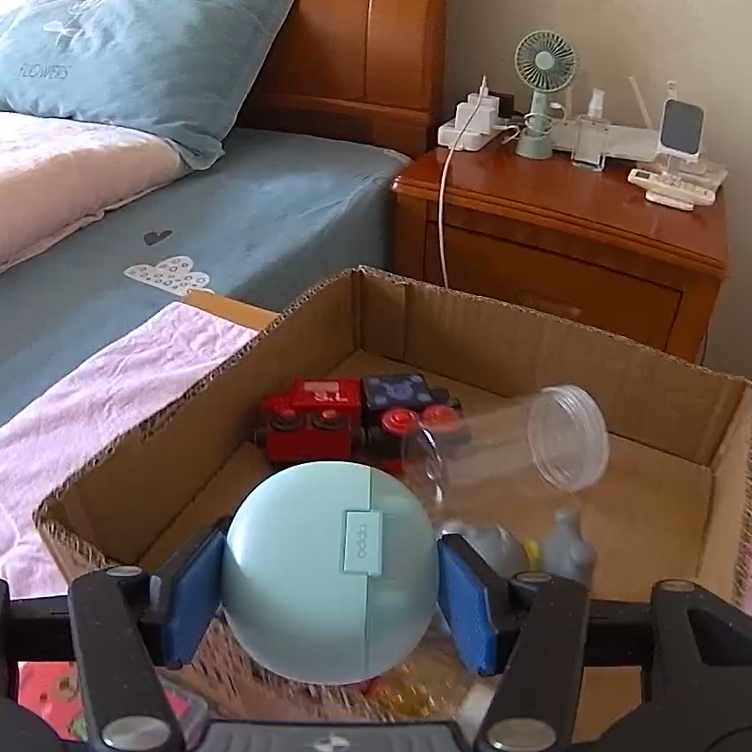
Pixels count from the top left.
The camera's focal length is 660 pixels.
Does the light blue round case near x=331, y=569 lie farther from the camera than the cardboard box near x=671, y=506, or closer to it?
closer
To get the cardboard box near x=671, y=506 over to the light blue round case near x=331, y=569, would it have to go right or left in the image?
left
From this view, does the light blue round case near x=331, y=569 appear wider than 9 cm? True or false?
false
